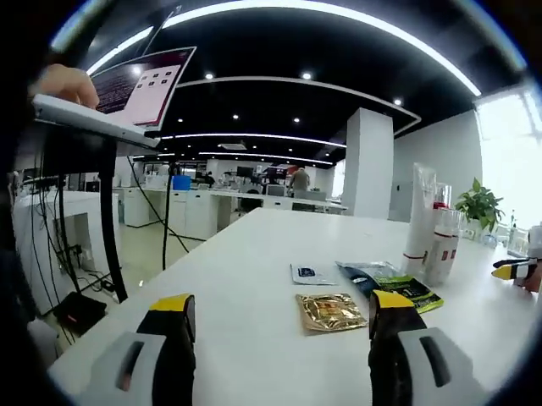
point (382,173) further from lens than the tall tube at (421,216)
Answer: Yes
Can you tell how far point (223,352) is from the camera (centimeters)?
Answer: Looks like 9.1 centimeters.
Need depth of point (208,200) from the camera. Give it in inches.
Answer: Point (208,200) sits about 92.8 inches away.
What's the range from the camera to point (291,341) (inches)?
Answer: 4.4 inches, roughly.
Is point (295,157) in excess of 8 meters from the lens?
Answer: No
